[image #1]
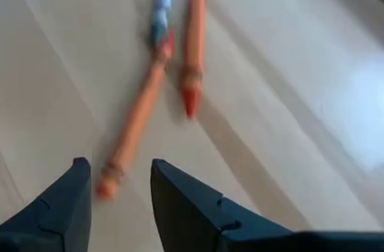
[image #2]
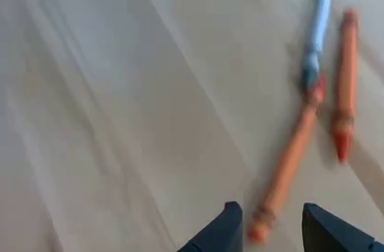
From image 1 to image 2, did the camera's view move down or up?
up
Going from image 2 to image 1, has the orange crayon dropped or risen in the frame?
risen
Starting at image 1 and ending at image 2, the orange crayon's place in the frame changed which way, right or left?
right
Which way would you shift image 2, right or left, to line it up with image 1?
left
